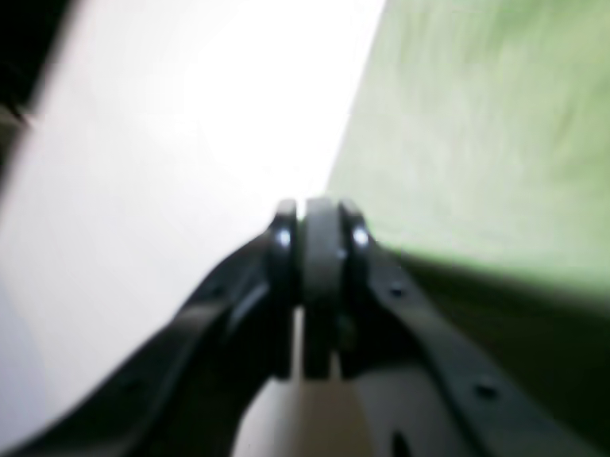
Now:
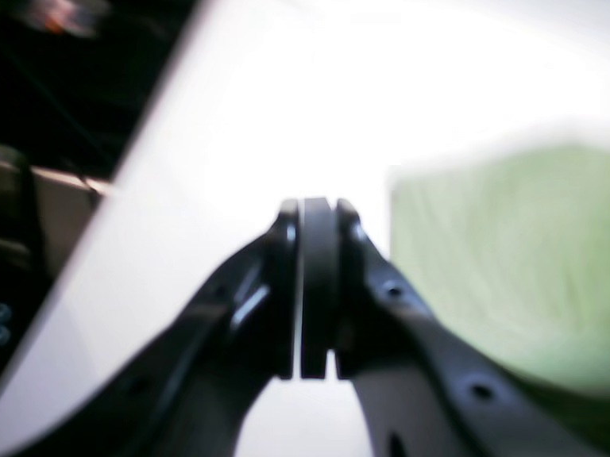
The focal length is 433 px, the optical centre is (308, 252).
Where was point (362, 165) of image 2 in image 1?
[334, 43]
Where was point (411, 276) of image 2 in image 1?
[392, 174]
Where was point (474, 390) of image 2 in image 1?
on the gripper
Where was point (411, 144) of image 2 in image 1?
[395, 9]
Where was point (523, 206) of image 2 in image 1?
[535, 75]
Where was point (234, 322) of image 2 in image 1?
on the gripper
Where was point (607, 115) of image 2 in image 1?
out of view
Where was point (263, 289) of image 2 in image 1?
on the gripper
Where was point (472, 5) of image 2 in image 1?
out of view
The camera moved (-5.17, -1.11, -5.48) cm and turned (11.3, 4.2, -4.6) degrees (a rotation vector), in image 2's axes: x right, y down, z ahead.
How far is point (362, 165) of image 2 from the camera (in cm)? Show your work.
Same point in image 1: (334, 43)
Lens distortion: small
Corrected for the turn = (334, 43) rotated by (-11.3, -4.2, 4.6) degrees = (314, 142)
Shift in x = 314 - 362 = -48 px
Pixels from centre = 314 - 308 = 6 px
Depth = (focal length * move right - pixels from centre * move ahead) / shift = (433 * (-5.17) - 6 * (-5.48)) / (-48) = (-2238.61 - (-32.88)) / (-48) = -2205.73 / (-48) = 46.0 cm
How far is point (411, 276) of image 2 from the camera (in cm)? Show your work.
Same point in image 1: (392, 174)
Lens distortion: small
Corrected for the turn = (392, 174) rotated by (-11.3, -4.2, 4.6) degrees = (361, 266)
Shift in x = 361 - 411 = -50 px
Pixels from centre = 361 - 308 = 53 px
Depth = (focal length * move right - pixels from centre * move ahead) / shift = (433 * (-5.17) - 53 * (-5.48)) / (-50) = (-2238.61 - (-290.44)) / (-50) = -1948.17 / (-50) = 39.0 cm
